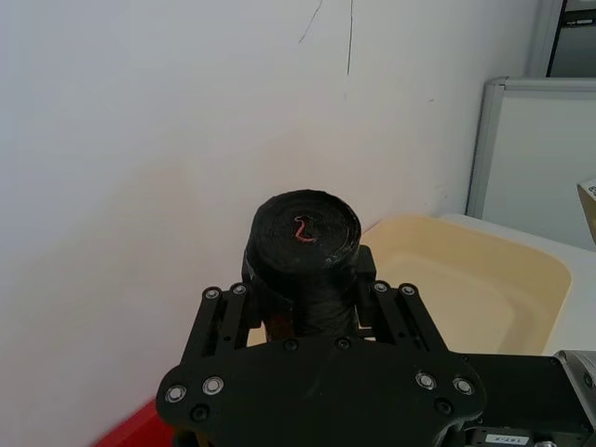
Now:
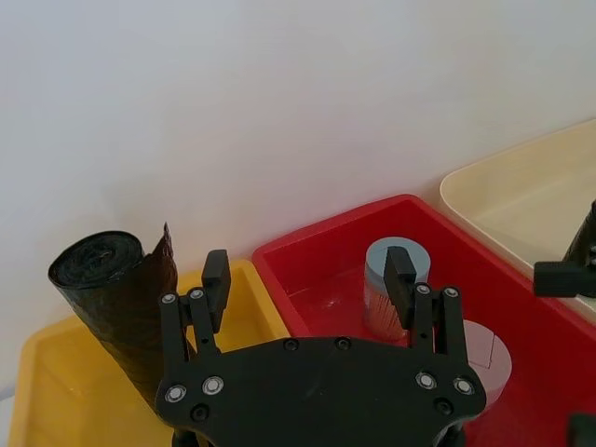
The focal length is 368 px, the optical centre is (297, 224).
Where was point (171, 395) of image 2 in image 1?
on the gripper
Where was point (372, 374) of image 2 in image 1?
on the gripper
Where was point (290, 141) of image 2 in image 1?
[58, 361]
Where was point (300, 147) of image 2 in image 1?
[74, 361]
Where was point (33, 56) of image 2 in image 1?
out of view
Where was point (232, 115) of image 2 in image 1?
out of view
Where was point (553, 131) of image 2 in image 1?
hidden
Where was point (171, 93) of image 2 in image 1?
out of view
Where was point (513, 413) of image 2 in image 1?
out of view
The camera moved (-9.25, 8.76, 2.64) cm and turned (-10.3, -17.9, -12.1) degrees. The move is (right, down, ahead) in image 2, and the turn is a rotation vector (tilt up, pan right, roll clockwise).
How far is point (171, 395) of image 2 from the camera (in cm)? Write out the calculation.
In image 1: it moves with the camera, so can't triangulate
Estimated depth ≈ 10.2 cm
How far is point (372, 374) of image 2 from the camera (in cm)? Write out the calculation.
In image 1: it moves with the camera, so can't triangulate
Estimated depth ≈ 10.4 cm
